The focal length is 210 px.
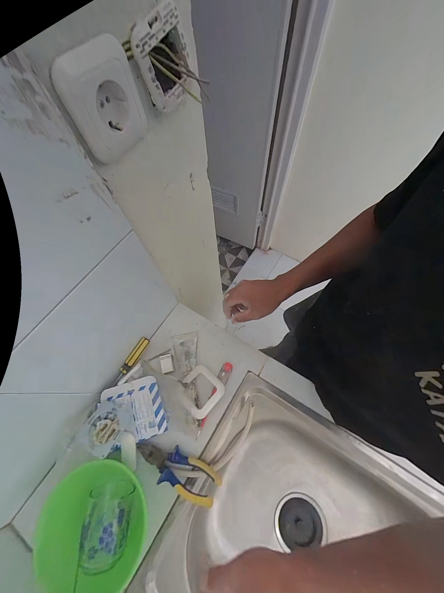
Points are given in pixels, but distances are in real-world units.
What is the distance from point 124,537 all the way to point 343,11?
1367 mm

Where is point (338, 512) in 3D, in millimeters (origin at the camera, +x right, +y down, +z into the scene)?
(250, 464, 463)

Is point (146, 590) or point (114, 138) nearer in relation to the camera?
point (114, 138)

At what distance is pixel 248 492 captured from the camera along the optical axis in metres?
0.483

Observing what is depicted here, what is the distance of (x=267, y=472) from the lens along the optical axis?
0.498m

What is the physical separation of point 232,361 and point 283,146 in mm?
1043

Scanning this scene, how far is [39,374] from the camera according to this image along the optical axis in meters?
0.409

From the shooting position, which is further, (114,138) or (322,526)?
(322,526)

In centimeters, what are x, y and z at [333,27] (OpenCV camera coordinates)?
(34.3, -82.9, 66.2)

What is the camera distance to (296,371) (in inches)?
18.34

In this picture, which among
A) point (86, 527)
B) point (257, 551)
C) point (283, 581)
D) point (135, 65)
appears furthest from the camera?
point (86, 527)

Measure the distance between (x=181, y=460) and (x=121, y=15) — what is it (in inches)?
22.85

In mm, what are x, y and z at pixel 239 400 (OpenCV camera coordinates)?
(36, 217, 450)

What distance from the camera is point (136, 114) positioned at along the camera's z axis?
0.781 feet

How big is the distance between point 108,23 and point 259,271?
4.626ft

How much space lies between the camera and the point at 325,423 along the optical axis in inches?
16.68

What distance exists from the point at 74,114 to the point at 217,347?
429mm

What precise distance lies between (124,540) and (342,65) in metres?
1.423

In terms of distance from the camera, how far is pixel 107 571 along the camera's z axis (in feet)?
1.026

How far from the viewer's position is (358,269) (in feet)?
1.260

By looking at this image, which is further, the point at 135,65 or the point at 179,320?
the point at 179,320

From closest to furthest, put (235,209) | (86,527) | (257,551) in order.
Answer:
(257,551) < (86,527) < (235,209)

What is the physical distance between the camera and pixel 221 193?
1.273m
